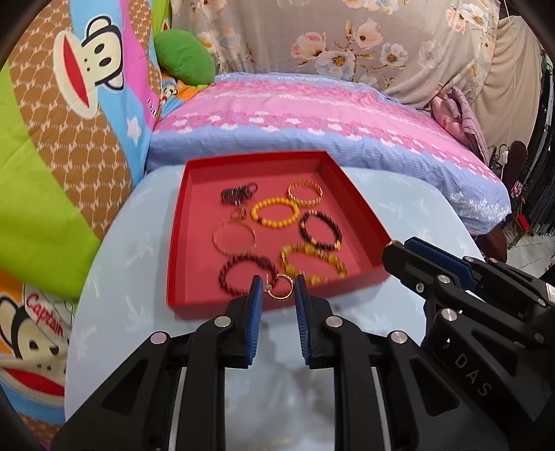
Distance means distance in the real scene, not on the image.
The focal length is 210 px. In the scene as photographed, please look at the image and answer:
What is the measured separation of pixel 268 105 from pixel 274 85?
13.22 inches

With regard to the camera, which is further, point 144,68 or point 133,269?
point 144,68

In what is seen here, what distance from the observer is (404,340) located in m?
0.058

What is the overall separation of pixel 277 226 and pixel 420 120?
1004mm

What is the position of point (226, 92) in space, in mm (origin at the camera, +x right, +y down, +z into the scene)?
(-185, -484, 656)

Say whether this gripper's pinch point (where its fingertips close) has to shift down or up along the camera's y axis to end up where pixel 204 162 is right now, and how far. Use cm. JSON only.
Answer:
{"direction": "up", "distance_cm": 13.7}

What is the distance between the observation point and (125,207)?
29.8 cm

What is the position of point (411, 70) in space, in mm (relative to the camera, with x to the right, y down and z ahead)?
(751, -867, 772)

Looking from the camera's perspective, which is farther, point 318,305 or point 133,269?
point 133,269

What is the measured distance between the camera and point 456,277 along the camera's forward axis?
0.077 meters

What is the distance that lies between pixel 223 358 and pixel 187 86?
0.875 metres

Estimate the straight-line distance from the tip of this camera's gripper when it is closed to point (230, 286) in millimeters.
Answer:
113

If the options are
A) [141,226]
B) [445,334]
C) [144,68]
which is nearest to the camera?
[445,334]

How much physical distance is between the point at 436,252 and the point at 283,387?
0.171 metres

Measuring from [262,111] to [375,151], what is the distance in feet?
1.017

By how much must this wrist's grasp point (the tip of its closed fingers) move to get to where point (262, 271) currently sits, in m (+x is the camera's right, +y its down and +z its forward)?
(-0.018, 0.018, 0.112)

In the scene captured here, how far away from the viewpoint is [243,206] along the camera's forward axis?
31.5 cm

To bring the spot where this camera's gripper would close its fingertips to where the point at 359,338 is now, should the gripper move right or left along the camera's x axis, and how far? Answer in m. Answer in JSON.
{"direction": "right", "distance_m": 0.030}

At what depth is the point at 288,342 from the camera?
18.9cm

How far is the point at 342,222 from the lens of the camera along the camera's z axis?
303 mm

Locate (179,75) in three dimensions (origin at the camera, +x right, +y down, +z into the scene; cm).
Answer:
(-37.2, -57.1, 60.1)

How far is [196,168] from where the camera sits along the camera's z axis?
32.5 cm

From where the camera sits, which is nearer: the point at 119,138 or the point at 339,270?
the point at 339,270

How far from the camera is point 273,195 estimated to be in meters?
0.336

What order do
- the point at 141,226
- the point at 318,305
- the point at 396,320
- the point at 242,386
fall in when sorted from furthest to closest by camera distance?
the point at 141,226 > the point at 396,320 > the point at 242,386 > the point at 318,305

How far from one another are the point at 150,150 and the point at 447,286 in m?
0.533

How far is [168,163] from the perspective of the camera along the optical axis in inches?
16.81
